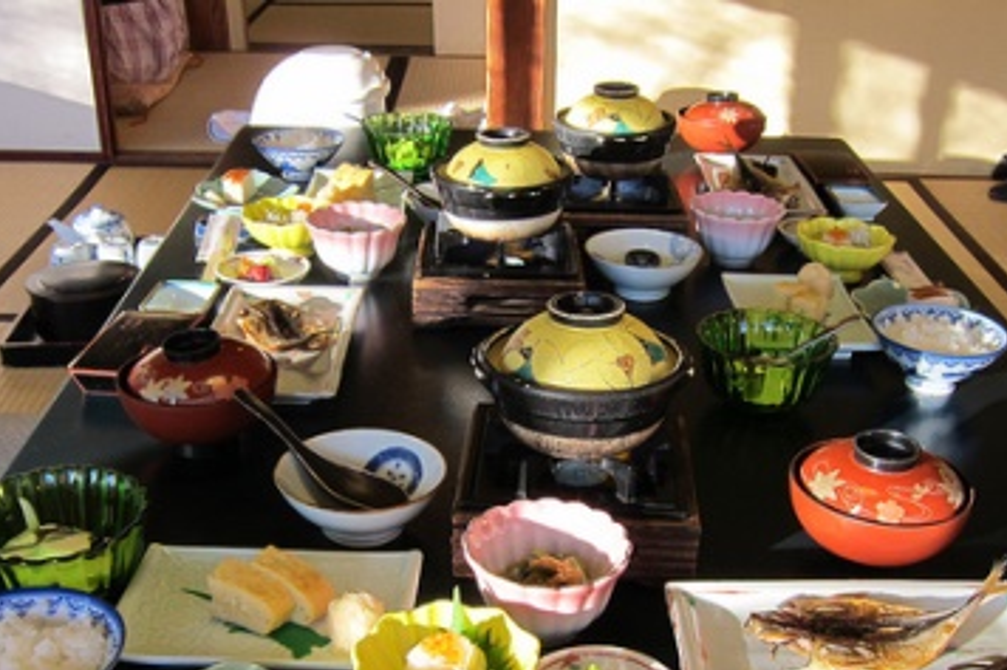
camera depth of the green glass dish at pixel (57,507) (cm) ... 106.3
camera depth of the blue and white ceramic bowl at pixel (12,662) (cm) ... 92.4
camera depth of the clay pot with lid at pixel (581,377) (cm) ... 103.8
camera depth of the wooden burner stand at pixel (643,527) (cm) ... 104.8
